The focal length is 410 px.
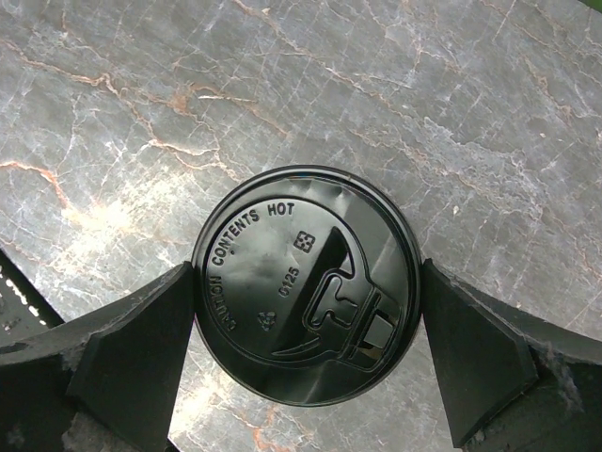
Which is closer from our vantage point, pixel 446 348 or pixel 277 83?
pixel 446 348

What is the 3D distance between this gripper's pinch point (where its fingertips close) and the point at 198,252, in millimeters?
41

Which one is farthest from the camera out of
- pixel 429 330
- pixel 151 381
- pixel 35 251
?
pixel 35 251

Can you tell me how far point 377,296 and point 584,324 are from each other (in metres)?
0.20

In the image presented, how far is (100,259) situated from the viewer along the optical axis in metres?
0.24

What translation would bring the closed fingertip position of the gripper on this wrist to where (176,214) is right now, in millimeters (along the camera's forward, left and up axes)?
(96, 77, 24)

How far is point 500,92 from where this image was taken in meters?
0.25

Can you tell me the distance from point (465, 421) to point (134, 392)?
8.3 centimetres

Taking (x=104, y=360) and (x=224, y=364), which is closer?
(x=104, y=360)

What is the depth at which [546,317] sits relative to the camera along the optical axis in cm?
25.3

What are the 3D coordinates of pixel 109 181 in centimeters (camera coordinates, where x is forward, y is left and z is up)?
(24.5, 11.4, 2.7)

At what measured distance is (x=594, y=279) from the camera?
25.4 cm

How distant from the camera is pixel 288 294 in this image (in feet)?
0.47

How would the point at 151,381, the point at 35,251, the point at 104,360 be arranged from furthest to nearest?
the point at 35,251, the point at 151,381, the point at 104,360

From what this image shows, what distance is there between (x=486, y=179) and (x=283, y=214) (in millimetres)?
165

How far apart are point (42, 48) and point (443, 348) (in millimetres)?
271

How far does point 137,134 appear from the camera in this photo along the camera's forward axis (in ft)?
0.80

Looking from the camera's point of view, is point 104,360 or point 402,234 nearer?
point 104,360

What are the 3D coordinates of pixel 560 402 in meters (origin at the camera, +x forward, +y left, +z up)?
(0.064, -0.042, -0.028)

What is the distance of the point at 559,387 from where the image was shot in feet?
0.21

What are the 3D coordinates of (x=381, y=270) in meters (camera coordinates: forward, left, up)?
(0.138, -0.028, -0.015)

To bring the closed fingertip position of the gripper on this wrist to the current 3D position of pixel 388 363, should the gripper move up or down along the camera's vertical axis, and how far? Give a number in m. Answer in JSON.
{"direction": "down", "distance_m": 0.030}

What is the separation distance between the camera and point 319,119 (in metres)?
0.25

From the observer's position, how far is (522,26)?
25.2cm

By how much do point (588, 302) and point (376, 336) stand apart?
7.78 inches

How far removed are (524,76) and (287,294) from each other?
218 mm

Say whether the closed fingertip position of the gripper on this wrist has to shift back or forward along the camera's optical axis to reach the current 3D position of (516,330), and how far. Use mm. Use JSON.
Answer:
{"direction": "back", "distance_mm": 65}
